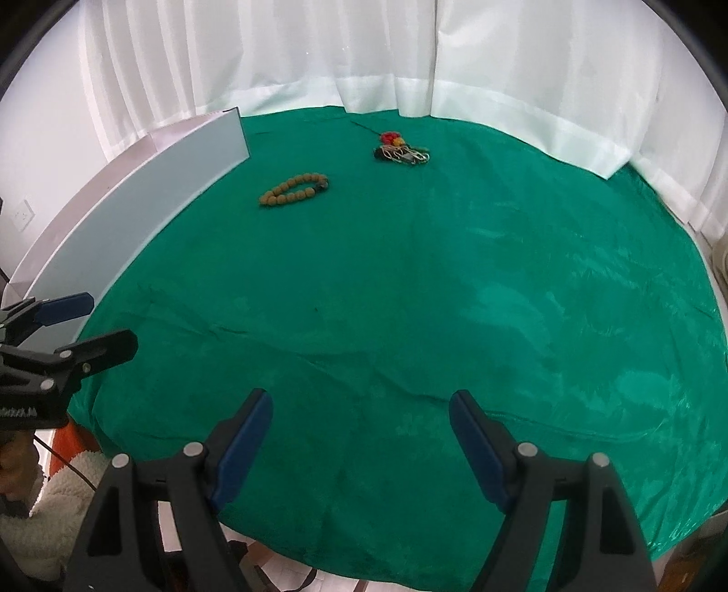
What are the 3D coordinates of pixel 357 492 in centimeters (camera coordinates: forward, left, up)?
(13.8, 0.1, -10.4)

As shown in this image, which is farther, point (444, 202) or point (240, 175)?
point (240, 175)

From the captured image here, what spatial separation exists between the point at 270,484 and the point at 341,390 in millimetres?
78

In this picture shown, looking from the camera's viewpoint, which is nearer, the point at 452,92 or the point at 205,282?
the point at 205,282

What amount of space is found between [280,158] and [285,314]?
0.308m

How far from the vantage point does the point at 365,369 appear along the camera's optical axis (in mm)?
182

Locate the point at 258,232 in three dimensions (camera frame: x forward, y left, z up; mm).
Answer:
(272, 107, 84)

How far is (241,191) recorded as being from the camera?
330 millimetres

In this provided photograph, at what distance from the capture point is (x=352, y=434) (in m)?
0.158

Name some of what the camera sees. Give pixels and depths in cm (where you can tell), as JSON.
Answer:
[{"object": "bracelet", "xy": [295, 190]}, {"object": "white box", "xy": [137, 214], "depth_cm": 25.8}]

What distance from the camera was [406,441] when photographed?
0.504 feet

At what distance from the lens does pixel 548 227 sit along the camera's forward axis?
10.26 inches

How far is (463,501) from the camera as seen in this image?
0.129 metres

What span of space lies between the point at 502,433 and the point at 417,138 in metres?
0.464

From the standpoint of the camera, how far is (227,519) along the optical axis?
0.408ft

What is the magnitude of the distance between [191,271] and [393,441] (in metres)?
0.247

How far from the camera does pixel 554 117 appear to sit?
1.091ft

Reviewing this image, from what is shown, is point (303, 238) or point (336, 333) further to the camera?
point (303, 238)
